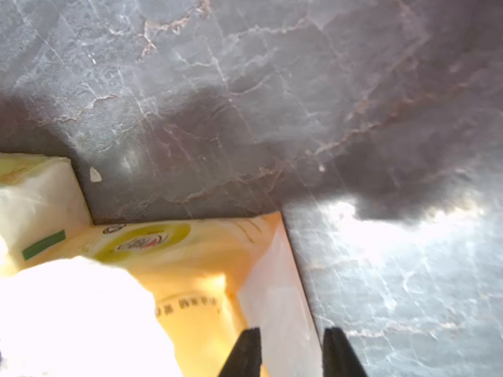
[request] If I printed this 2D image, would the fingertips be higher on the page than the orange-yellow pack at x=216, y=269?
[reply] No.
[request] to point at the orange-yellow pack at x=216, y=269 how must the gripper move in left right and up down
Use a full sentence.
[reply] Pointing the fingers straight at the orange-yellow pack at x=216, y=269 calls for a shift of 2.4 cm left and 1.9 cm up.
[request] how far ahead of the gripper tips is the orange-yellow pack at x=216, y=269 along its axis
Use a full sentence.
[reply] The orange-yellow pack at x=216, y=269 lies ahead of the gripper tips, along the gripper axis, by 1.2 cm.
